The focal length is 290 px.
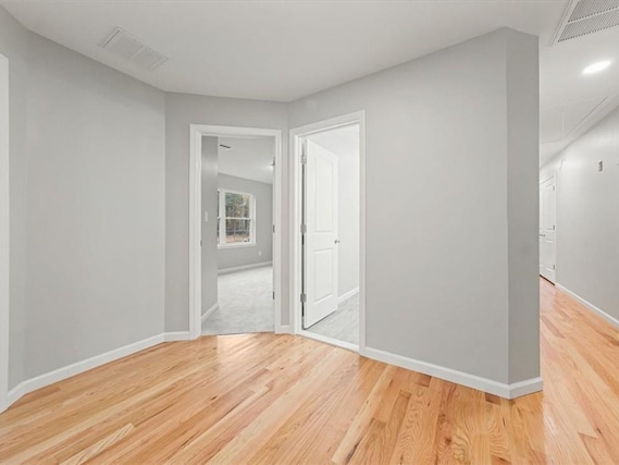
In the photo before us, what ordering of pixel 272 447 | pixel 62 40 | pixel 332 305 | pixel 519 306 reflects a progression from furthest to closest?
pixel 332 305 > pixel 62 40 > pixel 519 306 > pixel 272 447

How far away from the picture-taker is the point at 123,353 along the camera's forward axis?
2523 millimetres

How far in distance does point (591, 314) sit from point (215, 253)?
478 cm

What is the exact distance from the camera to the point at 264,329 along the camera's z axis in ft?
10.3

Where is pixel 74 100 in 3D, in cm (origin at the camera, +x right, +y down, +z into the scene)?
(-174, -98, 225)

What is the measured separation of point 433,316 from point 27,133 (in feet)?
9.95

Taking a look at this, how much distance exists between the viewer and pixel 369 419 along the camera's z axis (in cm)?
159

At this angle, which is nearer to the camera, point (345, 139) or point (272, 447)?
point (272, 447)

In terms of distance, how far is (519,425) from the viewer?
149 centimetres

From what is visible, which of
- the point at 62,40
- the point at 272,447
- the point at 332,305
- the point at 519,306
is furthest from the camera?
the point at 332,305

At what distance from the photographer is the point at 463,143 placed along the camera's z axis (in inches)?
75.6

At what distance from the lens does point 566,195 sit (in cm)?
434

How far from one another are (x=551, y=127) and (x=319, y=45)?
3.44 metres

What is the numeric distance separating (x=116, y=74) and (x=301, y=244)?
214 centimetres

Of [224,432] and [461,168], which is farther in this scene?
[461,168]

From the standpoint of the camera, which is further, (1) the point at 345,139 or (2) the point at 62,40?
(1) the point at 345,139

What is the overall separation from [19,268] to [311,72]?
2.46 meters

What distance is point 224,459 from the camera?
1.36 m

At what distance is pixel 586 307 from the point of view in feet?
11.8

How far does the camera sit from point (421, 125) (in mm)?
2105

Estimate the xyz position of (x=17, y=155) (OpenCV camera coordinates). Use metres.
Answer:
(-1.83, -0.49, 1.92)

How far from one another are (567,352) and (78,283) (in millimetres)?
3988

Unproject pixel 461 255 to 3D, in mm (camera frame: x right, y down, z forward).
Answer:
(1058, 158, 1933)
